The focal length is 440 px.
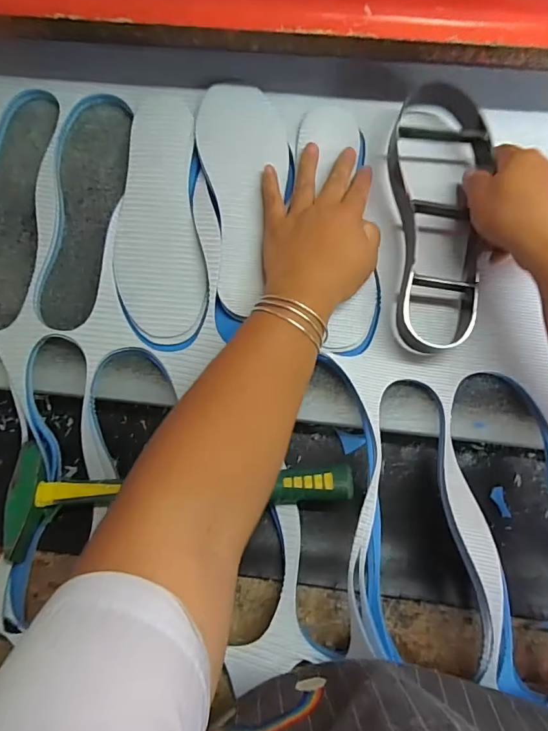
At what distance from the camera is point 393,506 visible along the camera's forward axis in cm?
40.6

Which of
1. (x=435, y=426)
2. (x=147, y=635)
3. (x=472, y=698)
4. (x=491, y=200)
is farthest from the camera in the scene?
(x=435, y=426)

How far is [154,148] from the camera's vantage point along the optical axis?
420 millimetres

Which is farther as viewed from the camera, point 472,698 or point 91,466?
point 91,466

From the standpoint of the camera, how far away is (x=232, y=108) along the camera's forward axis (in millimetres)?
425

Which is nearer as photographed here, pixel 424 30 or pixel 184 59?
pixel 424 30

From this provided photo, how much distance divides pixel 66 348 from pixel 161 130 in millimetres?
227

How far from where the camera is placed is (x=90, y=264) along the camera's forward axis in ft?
1.413

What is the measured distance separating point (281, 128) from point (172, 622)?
416 millimetres

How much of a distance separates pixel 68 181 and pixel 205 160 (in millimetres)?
141

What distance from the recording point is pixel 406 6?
1.175 feet

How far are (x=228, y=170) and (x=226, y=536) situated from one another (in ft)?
1.069

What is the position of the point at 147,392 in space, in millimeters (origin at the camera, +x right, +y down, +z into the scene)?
(-116, 25, 403)

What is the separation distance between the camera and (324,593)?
383 mm

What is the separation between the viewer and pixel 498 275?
15.10 inches

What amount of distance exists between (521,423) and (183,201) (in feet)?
1.213

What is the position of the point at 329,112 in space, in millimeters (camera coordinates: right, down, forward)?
(55, -249, 431)

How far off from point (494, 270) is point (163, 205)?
307 millimetres

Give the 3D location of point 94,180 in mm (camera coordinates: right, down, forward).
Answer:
(-181, -186, 442)

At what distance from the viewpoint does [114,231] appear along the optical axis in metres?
0.408

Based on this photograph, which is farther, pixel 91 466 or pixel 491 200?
pixel 91 466

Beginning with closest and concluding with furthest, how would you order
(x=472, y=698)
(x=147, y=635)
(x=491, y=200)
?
(x=147, y=635), (x=472, y=698), (x=491, y=200)

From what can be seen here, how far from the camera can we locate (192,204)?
41.4 cm
